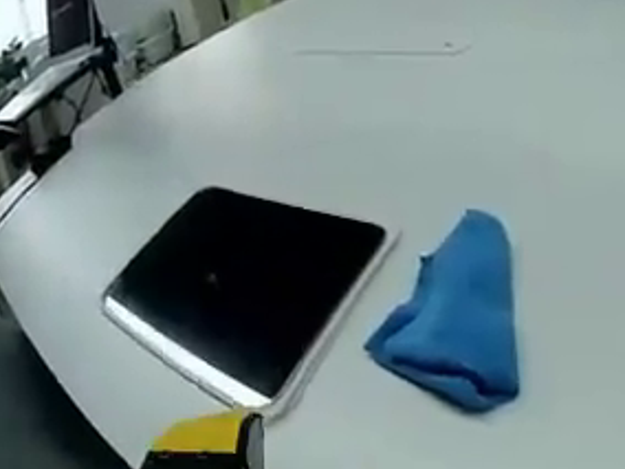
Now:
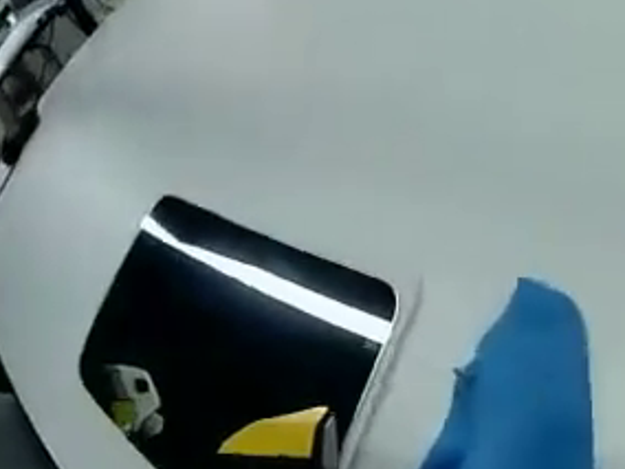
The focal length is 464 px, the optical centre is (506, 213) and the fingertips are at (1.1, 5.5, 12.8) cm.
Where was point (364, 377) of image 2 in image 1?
[353, 278]
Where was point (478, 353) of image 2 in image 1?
[436, 249]
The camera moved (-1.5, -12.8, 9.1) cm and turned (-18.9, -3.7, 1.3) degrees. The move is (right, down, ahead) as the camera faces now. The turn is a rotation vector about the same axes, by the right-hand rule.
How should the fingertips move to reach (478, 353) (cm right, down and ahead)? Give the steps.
In image 1: (436, 249)
Lens distortion: small
With the camera's turn undone = (436, 249) rotated by (18.9, 3.7, -1.3) degrees = (464, 95)
Parallax in y = 95 - 353 = -258 px
Pixels from centre = 95 - 213 = -118 px
Depth = (focal length * move down - pixels from centre * move ahead) / parallax = (464 * (-12.8) - (-118) * 9.1) / (-258) = (-5939.2 - (-1073.8)) / (-258) = -4865.4 / (-258) = 18.9 cm
Right of the camera ≈ -1.2 cm
Down from the camera ≈ 5.9 cm
From the fingertips = (right, down, depth) - fingertips = (-1.2, 5.9, 18.9) - (1.1, 5.5, 12.8) = (-2.3, 0.4, 6.1) cm
Between the fingers? no
